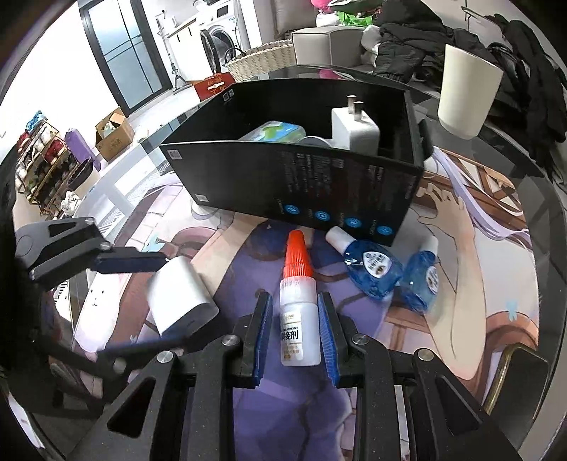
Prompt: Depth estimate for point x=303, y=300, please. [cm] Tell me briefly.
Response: The depth of point x=303, y=300 is 11.3 centimetres.

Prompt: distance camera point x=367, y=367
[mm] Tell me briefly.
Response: The estimated depth of point x=367, y=367 from the camera is 63 millimetres.

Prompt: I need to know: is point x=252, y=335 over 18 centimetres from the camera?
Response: No

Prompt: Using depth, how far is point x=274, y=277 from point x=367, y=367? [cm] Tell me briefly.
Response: From point x=274, y=277 to point x=367, y=367 it is 9.4 centimetres.

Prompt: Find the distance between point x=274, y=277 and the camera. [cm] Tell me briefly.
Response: The camera sees point x=274, y=277 at a depth of 14.6 centimetres.

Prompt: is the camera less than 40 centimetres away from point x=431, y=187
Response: Yes

